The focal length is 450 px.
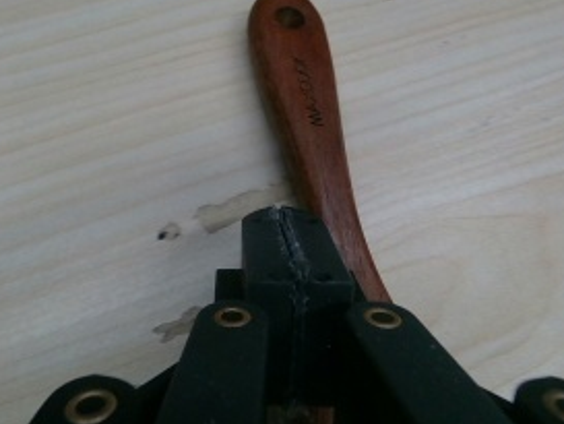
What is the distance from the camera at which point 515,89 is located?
0.151m

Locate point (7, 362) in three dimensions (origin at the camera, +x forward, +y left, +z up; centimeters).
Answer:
(9.8, 6.4, -3.5)

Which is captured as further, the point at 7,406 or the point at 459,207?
the point at 459,207

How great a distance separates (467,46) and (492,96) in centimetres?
2.1

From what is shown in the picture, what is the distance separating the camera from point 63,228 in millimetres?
113

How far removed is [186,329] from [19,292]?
4.3 cm

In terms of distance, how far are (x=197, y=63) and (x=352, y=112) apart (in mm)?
51

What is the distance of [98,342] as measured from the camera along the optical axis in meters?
0.103

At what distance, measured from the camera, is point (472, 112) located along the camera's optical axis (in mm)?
145

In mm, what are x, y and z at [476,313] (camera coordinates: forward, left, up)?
(117, -48, -26)

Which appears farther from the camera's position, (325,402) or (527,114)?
(527,114)

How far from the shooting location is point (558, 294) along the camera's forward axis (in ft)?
0.400

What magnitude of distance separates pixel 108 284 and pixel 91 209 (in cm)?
2.2

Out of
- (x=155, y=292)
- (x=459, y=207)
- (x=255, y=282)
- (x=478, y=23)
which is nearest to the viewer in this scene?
(x=255, y=282)

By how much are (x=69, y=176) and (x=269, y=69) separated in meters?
0.062

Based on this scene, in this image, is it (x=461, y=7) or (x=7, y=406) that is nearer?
(x=7, y=406)

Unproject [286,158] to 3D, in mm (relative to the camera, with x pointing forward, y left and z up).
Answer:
(114, -1, 13)

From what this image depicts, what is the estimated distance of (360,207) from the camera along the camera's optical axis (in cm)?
12.5

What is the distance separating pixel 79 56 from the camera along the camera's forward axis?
0.138 meters

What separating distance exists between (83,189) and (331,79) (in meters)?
0.074

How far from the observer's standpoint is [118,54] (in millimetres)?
140

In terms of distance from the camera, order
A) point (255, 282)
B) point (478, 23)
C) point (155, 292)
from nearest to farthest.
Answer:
1. point (255, 282)
2. point (155, 292)
3. point (478, 23)

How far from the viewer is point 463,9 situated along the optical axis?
0.166 m
